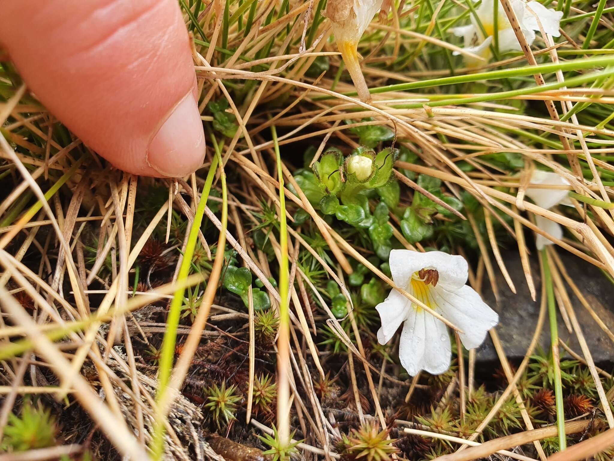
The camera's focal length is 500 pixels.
Q1. i need the depth for the white petal at <428, 260>
Answer in cm.
A1. 5.2

Q2. So how far away from us is the small green leaf pair at <243, 285> in this picture in cm?
A2. 5.3

Q3. What distance is the green grass blade at <554, 352> from the camera at in cm?
A3. 5.4

Q4. Checking: how far is the white flower at <438, 296> from my camera right now in cm?
A4. 5.6

